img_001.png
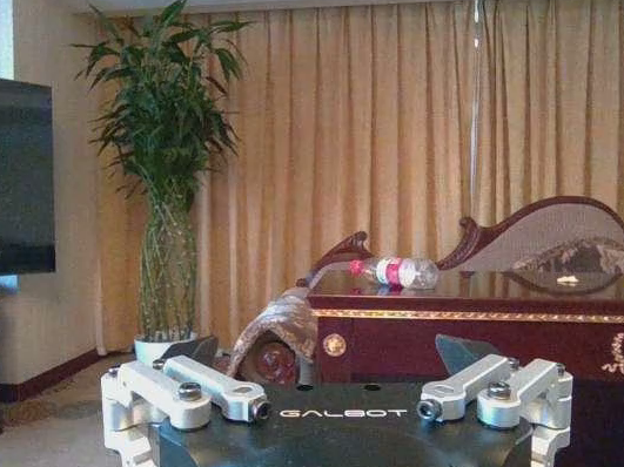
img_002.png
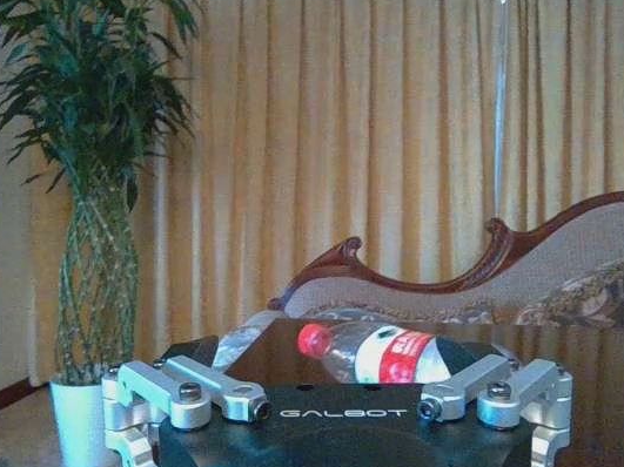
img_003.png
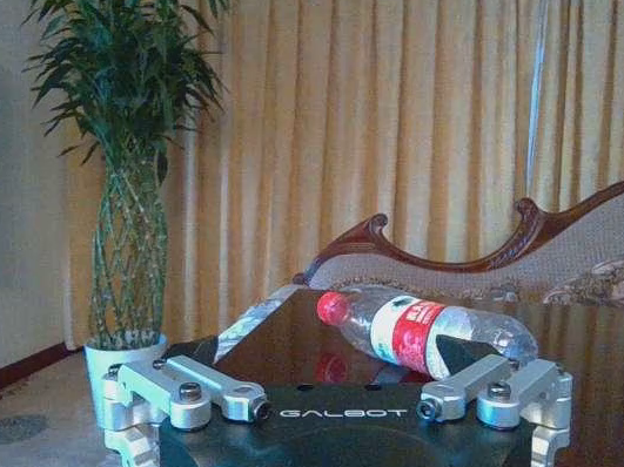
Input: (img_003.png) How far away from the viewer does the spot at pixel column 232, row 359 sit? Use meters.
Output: Roughly 0.41 metres
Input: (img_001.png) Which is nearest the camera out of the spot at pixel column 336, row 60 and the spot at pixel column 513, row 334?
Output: The spot at pixel column 513, row 334
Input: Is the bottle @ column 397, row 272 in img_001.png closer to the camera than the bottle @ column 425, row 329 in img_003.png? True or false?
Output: False
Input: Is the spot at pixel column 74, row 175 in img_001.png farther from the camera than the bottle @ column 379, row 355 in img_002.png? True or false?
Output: True
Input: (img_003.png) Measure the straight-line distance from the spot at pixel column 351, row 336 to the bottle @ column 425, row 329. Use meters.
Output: Roughly 0.08 metres
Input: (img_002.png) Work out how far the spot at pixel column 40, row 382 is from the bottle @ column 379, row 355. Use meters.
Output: Roughly 2.77 metres
